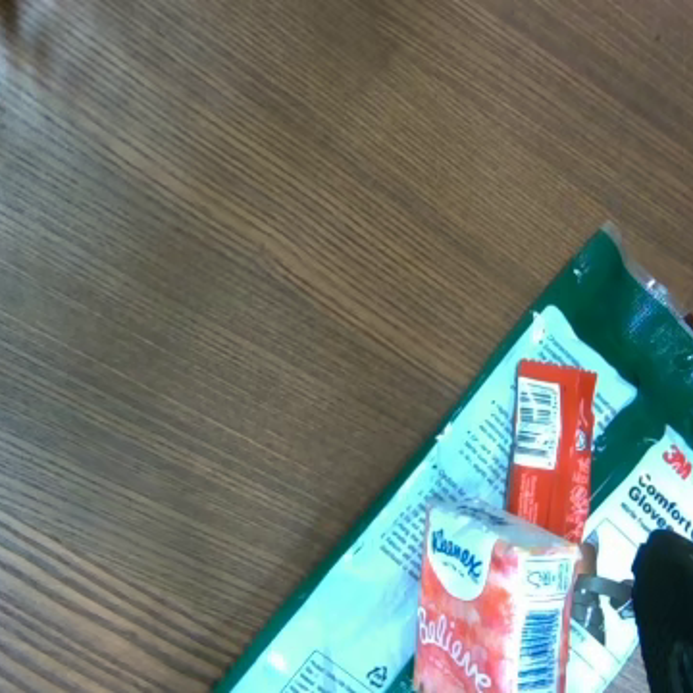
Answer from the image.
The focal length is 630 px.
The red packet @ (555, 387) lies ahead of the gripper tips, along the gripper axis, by 13.1 cm.
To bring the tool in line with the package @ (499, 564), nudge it right.
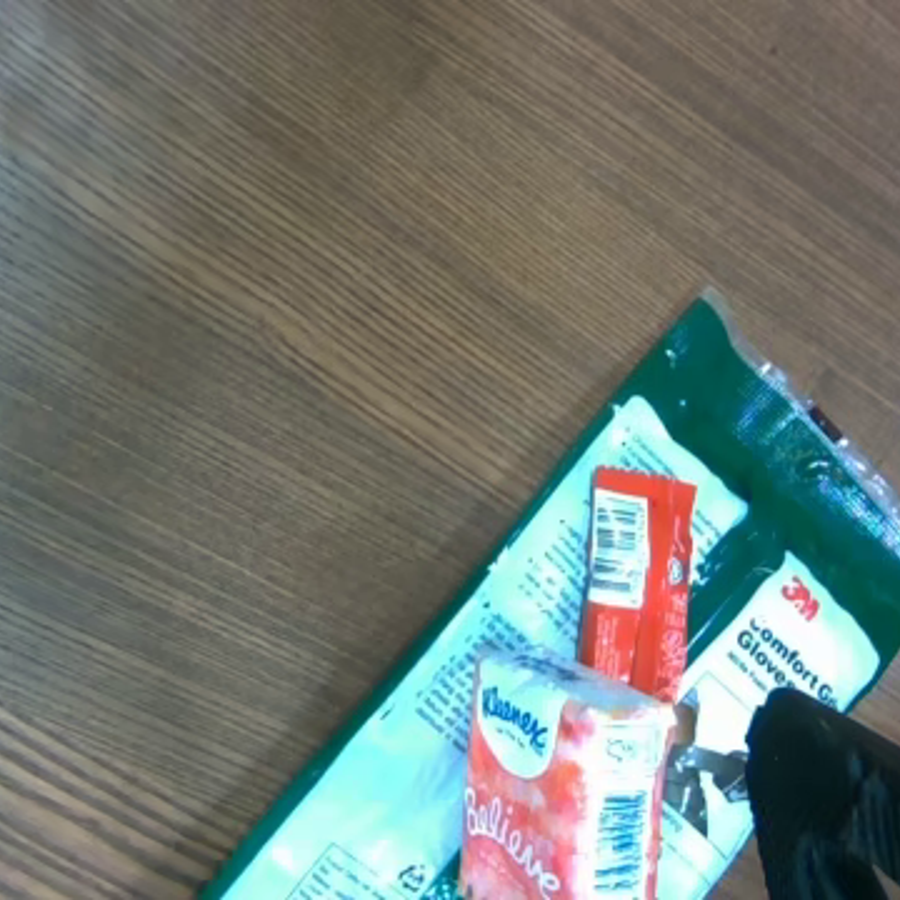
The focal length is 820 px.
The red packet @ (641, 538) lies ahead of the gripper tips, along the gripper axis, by 12.6 cm.
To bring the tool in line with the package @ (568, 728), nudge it right.
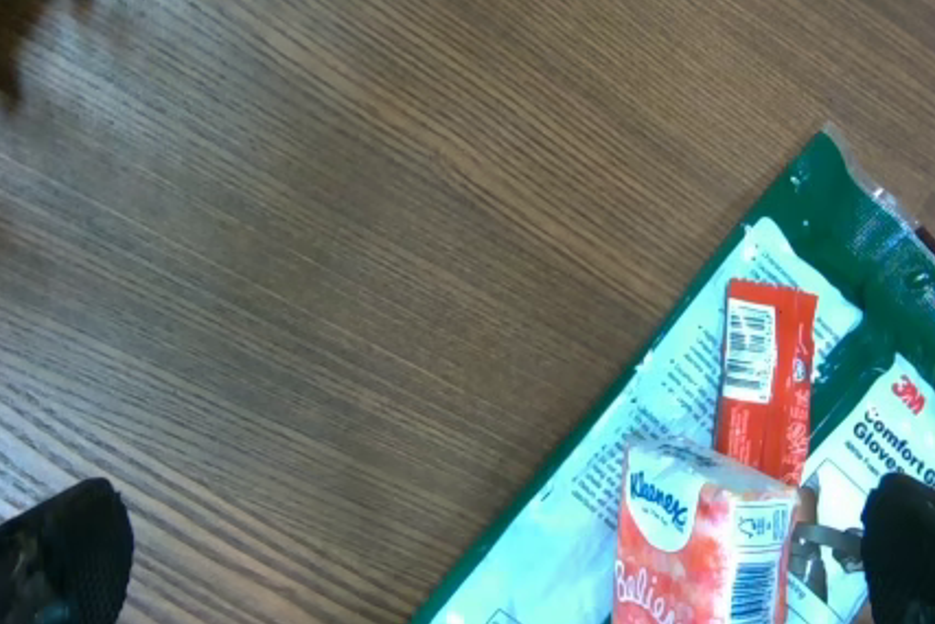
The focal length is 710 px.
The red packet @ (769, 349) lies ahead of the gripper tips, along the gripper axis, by 12.7 cm.
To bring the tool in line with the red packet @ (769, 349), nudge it right.
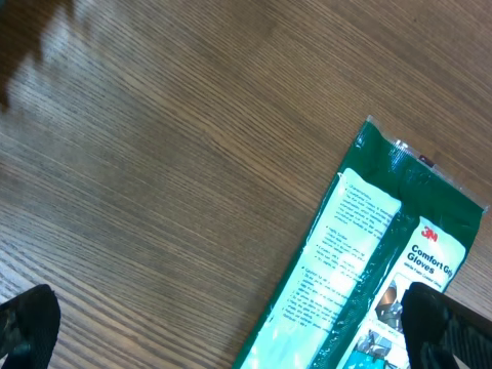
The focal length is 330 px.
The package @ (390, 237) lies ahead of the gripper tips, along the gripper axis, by 13.5 cm.
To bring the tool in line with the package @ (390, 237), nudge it right.
